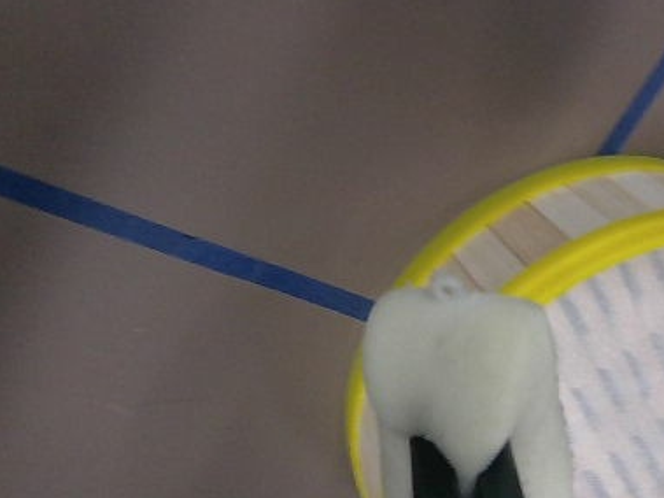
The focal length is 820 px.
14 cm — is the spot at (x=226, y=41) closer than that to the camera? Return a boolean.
False
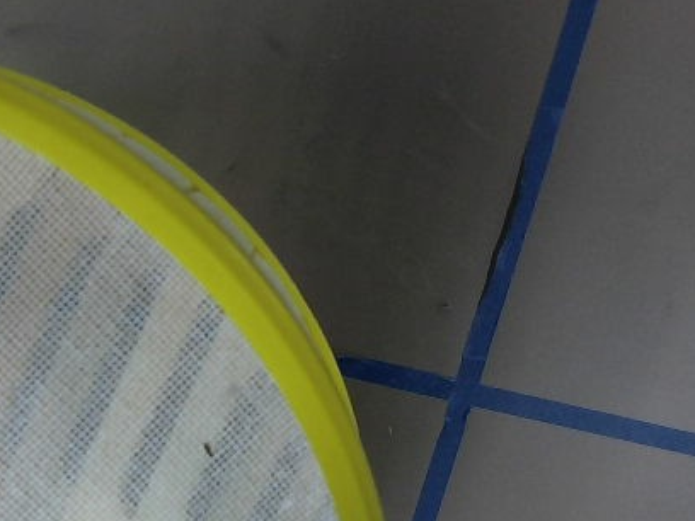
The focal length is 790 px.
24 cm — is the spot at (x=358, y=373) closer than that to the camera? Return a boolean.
False
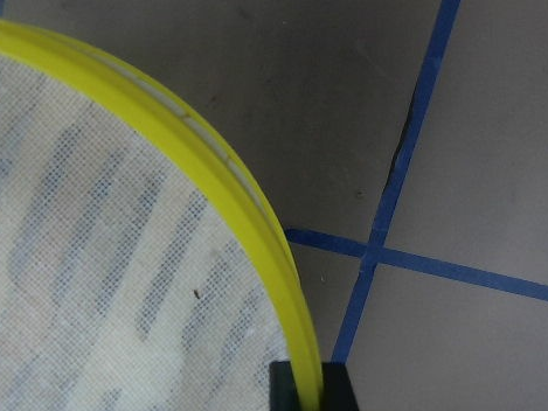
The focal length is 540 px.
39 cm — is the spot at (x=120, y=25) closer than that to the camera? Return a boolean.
True
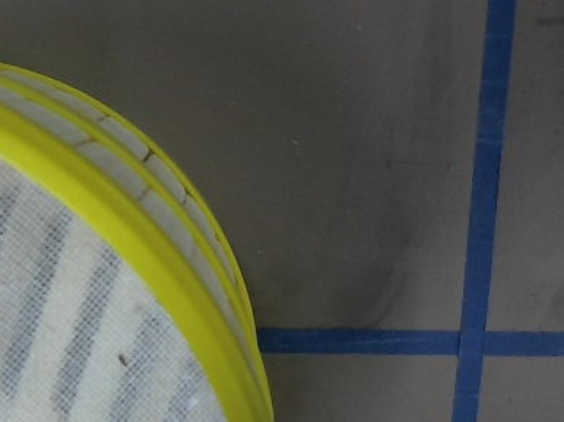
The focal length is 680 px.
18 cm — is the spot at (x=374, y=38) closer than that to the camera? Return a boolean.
False
